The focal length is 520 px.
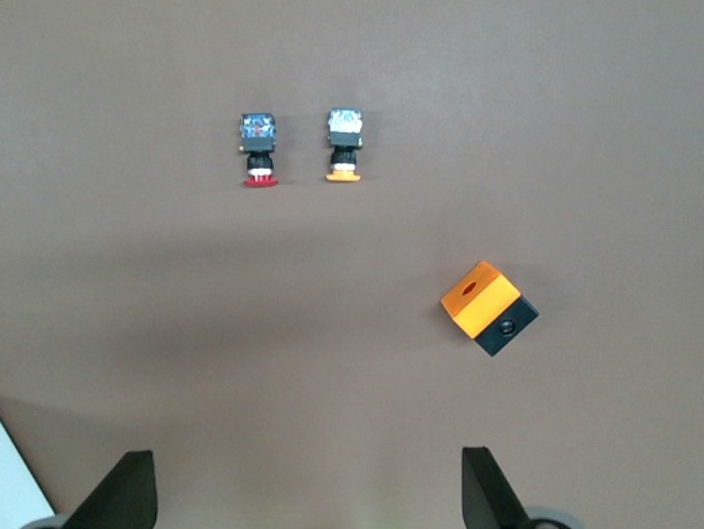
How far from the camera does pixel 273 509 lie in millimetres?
699

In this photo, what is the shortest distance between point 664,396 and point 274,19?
664mm

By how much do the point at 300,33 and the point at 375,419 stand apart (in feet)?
1.549

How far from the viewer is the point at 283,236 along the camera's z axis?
2.028ft

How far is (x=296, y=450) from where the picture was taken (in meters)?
0.680

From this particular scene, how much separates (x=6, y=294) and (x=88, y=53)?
30.5cm

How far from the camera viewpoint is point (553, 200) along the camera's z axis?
2.021 ft

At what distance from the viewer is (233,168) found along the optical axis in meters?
0.600

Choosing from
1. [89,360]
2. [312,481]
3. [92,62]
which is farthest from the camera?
[312,481]

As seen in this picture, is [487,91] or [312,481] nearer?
[487,91]

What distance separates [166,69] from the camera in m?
0.574

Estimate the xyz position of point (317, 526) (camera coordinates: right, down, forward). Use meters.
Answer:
(-0.047, 0.359, 0.707)

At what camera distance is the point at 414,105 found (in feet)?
1.932

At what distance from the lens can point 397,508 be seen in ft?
2.306

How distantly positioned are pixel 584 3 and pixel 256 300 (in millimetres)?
498

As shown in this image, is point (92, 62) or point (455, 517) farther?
point (455, 517)

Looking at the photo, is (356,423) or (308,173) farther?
(356,423)

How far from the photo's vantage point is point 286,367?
65.4cm

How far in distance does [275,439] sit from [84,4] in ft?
1.825

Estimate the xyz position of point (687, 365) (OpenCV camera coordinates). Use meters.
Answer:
(0.427, 0.128, 0.666)

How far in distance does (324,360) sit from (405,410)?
4.90 inches

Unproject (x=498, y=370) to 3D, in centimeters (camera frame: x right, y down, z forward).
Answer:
(18.5, 13.4, 66.1)

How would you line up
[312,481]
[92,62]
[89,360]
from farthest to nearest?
[312,481] > [89,360] > [92,62]
